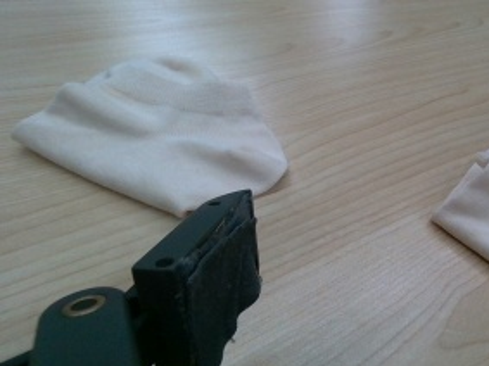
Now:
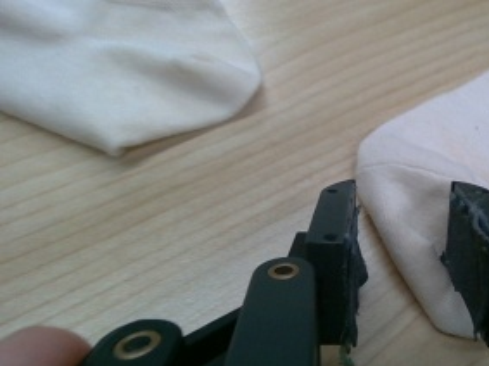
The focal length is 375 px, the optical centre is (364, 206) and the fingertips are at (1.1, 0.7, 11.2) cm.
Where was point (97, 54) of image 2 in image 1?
[172, 146]
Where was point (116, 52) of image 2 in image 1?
[186, 144]
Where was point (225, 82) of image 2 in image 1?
[262, 166]
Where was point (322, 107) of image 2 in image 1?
[333, 186]
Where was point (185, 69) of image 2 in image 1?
[235, 157]
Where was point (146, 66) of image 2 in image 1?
[206, 154]
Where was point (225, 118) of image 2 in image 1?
[261, 192]
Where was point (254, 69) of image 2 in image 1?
[283, 158]
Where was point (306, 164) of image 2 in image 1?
[321, 227]
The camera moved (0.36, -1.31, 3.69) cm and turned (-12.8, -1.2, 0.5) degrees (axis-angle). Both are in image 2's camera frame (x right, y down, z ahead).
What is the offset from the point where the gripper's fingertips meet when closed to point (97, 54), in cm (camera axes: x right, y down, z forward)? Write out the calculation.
Same point in image 1: (172, 146)
Lens distortion: small
Corrected for the turn = (172, 146) rotated by (12.8, 1.2, -0.5) degrees = (169, 58)
Disparity in x = 169 - 97 = 72 px
Pixels from centre = 169 - 364 = -195 px
Depth = (focal length * move right - pixels from centre * move ahead) / disparity = (375 * 0.36 - (-195) * 3.69) / 72 = (135 - (-719.55)) / 72 = 854.55 / 72 = 11.9 cm
Right of the camera = (x - centre x) * depth / focal length = (97 - 364) * 11.9 / 375 = -8.5 cm
Down from the camera = (y - centre y) * depth / focal length = (54 - 206) * 11.9 / 375 = -4.8 cm
From the fingertips = (right, down, depth) - fingertips = (-8.5, -4.8, 11.9) - (1.1, 0.7, 11.2) = (-9.6, -5.5, 0.7) cm
Between the fingers? no
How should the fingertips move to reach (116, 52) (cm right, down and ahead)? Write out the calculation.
Same point in image 1: (186, 144)
Lens distortion: small
Corrected for the turn = (186, 144) rotated by (12.8, 1.2, -0.5) degrees = (184, 56)
Disparity in x = 184 - 116 = 68 px
Pixels from centre = 184 - 364 = -180 px
Depth = (focal length * move right - pixels from centre * move ahead) / disparity = (375 * 0.36 - (-180) * 3.69) / 68 = (135 - (-664.2)) / 68 = 799.2 / 68 = 11.8 cm
Right of the camera = (x - centre x) * depth / focal length = (116 - 364) * 11.8 / 375 = -7.8 cm
Down from the camera = (y - centre y) * depth / focal length = (52 - 206) * 11.8 / 375 = -4.8 cm
From the fingertips = (right, down, depth) - fingertips = (-7.8, -4.8, 11.8) - (1.1, 0.7, 11.2) = (-8.9, -5.5, 0.6) cm
Between the fingers? no
